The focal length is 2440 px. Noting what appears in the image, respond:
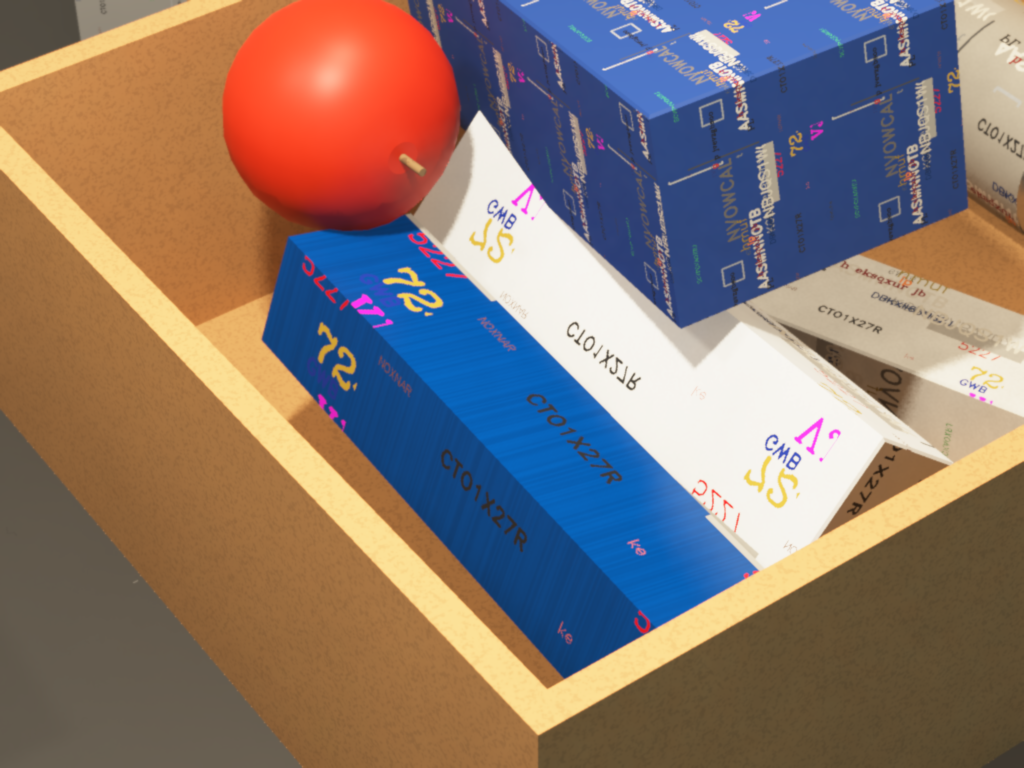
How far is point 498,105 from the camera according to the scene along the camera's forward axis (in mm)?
730

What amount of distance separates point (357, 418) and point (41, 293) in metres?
0.10

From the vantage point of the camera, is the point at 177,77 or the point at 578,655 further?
the point at 177,77

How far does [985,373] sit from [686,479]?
4.77 inches

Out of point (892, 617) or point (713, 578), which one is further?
point (713, 578)

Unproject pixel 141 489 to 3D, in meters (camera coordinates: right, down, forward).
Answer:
(-0.106, 0.030, 0.698)

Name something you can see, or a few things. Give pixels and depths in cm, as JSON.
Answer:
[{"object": "box", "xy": [494, 443], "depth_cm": 65.6}]

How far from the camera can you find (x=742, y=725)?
582mm

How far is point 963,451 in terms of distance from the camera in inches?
29.48

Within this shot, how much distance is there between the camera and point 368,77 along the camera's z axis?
0.69m

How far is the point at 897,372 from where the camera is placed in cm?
74.5

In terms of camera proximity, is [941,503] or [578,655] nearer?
[941,503]

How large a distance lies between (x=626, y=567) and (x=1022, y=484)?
0.338 feet

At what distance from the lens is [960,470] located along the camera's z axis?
0.59m

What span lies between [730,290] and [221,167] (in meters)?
0.20

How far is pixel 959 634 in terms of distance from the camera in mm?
624

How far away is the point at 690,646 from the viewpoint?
54.9cm

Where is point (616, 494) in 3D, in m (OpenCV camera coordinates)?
(0.028, 0.030, 0.653)
